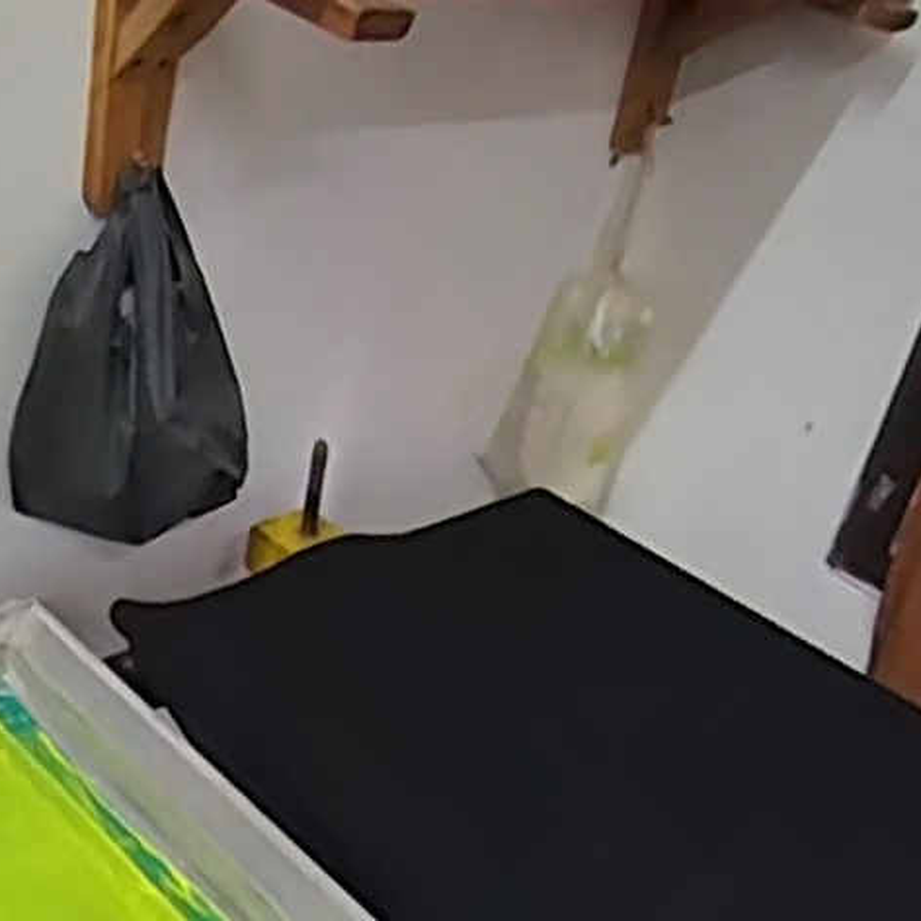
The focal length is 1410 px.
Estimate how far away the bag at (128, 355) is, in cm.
92.2
